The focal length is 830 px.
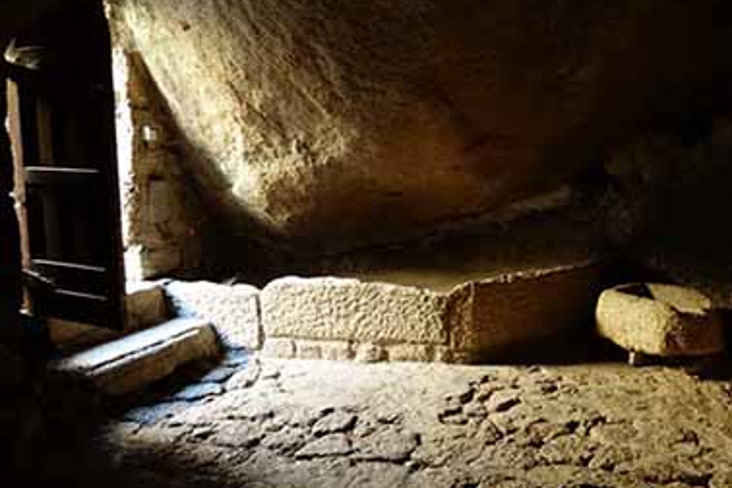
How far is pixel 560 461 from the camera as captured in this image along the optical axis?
3.81 meters

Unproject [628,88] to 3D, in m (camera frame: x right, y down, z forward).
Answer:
(1.66, -0.99, 5.09)

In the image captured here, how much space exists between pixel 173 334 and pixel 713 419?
3290 millimetres

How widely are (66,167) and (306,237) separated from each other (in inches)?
81.8

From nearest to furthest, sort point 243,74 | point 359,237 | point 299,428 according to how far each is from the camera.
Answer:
1. point 299,428
2. point 243,74
3. point 359,237

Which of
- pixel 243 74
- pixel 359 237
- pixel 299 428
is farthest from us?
pixel 359 237

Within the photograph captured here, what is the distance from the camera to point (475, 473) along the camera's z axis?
12.3 feet

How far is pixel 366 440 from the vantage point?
4206mm

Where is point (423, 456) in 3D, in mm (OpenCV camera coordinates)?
(275, 1005, 3974)

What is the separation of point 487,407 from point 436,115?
1.84 meters

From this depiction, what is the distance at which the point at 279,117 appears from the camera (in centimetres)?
554

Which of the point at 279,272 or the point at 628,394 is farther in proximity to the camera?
the point at 279,272

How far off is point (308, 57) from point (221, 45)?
0.62m

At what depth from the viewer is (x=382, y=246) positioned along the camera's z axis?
21.4 ft

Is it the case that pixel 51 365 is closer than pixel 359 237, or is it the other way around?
pixel 51 365

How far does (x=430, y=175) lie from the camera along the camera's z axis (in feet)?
18.8

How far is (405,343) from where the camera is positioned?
5.39 meters

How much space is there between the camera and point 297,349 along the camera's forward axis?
18.6 feet

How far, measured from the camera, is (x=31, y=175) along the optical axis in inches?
192

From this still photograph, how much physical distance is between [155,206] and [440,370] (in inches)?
101

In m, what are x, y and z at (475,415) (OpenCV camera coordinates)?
(0.59, 0.92, 4.45)

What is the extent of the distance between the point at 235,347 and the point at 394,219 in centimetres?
147

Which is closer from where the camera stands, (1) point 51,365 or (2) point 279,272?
(1) point 51,365
